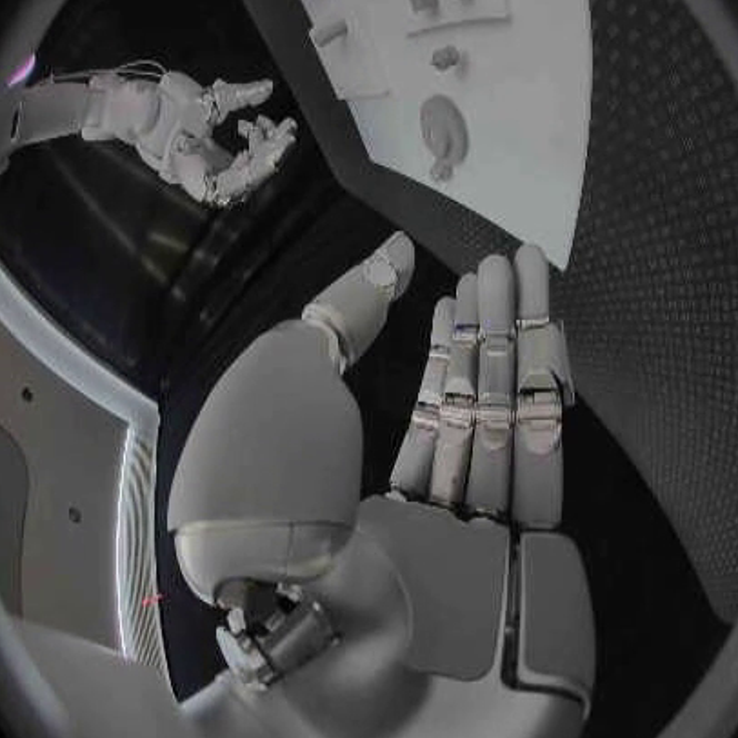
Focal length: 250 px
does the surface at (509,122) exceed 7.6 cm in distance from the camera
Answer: yes
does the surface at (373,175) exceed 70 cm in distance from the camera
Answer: no
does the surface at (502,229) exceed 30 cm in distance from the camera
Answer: no
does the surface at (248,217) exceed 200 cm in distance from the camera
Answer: no
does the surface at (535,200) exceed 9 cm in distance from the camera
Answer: yes
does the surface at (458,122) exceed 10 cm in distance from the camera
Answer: yes
